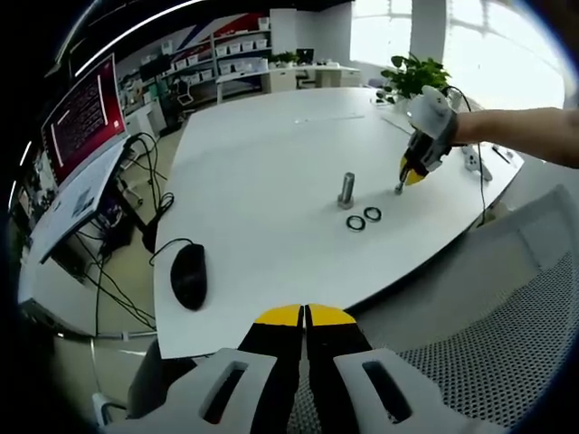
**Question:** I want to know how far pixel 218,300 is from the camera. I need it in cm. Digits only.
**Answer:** 25.4

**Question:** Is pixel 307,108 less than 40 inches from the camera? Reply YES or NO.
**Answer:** YES.

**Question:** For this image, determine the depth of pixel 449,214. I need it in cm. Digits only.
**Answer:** 34.0

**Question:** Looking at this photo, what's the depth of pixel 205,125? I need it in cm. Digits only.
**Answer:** 71.8

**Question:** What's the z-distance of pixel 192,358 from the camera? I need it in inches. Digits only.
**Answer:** 7.8

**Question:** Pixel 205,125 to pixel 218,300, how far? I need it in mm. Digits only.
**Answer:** 783

